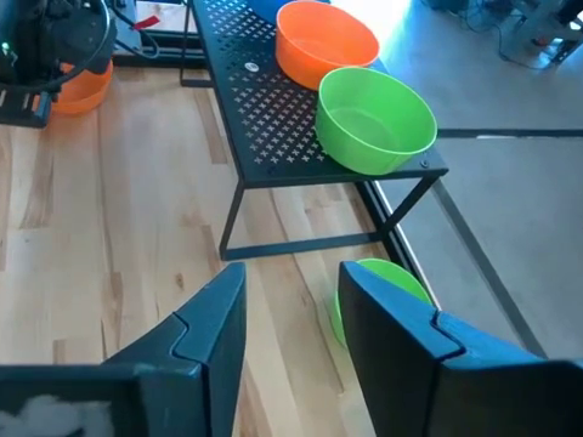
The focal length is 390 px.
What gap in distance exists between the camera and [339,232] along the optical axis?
21.21 inches

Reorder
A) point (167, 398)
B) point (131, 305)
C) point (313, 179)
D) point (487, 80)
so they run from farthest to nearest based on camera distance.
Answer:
point (487, 80) > point (131, 305) > point (313, 179) > point (167, 398)

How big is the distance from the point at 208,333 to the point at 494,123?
281.9 cm

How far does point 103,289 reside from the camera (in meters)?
0.40

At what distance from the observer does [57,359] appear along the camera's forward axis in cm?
35.1

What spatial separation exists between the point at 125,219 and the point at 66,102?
17.7cm

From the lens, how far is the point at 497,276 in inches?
69.47

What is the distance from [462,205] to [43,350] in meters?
1.94

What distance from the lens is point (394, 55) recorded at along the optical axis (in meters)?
2.63

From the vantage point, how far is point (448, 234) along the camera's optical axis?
5.964ft

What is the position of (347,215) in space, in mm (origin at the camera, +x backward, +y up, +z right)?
(-560, 5, 78)

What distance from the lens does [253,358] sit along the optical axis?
1.347 ft

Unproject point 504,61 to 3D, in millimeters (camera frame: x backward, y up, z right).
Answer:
(-3062, 1188, 1603)

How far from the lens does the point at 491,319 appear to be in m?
1.62

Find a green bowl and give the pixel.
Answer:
(402,279)

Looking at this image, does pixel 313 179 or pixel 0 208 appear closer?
pixel 313 179

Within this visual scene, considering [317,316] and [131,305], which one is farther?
[317,316]

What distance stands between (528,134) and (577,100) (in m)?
0.86
